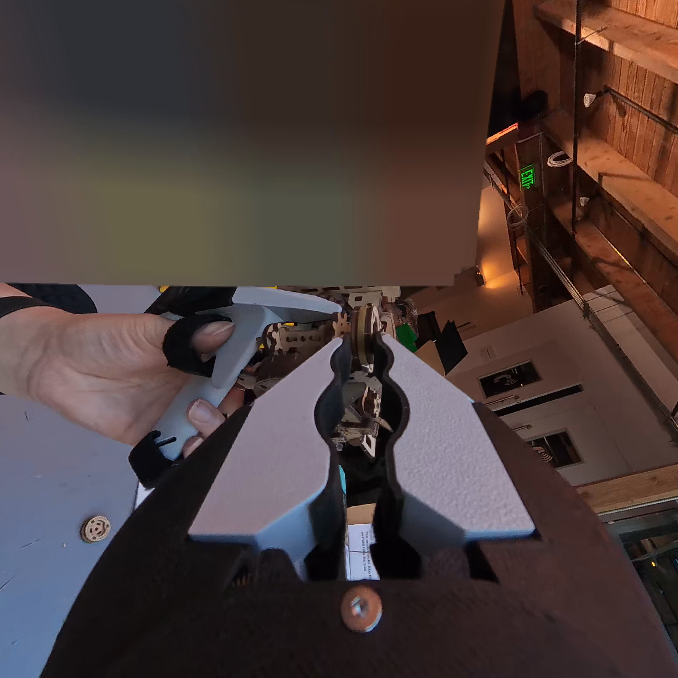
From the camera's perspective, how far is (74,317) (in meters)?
0.231

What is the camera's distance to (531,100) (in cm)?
459.4

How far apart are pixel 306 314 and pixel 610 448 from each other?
16.568ft

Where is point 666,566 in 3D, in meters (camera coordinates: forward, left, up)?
(2.716, -2.989, -2.082)

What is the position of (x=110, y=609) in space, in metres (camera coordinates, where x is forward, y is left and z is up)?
(0.053, 0.035, -0.042)

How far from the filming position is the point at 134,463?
0.211m

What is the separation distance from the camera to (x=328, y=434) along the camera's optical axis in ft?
0.343

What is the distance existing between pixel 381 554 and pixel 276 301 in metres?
0.397

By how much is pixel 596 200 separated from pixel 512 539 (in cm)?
603.2

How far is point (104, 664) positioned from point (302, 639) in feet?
0.092

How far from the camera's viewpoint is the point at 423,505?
0.212 ft

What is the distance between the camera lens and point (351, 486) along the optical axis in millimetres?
2266

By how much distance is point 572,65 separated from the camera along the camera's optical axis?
163.24 inches

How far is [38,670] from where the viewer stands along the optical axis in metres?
0.307

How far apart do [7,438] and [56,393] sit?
23.7cm

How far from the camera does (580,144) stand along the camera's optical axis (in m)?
4.187

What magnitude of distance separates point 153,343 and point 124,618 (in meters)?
0.182

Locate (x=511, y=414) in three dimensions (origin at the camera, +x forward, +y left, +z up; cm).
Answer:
(461.1, -246.1, -109.5)
